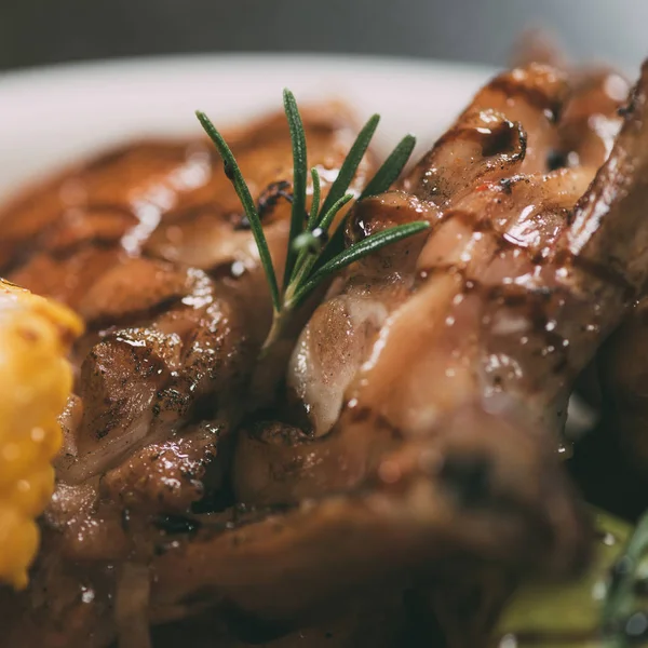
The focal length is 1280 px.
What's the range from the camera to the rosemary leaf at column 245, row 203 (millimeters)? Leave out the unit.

159

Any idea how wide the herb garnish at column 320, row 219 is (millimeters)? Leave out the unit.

25

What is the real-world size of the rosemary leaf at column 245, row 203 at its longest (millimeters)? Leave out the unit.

27

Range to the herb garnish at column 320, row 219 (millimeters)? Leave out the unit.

165

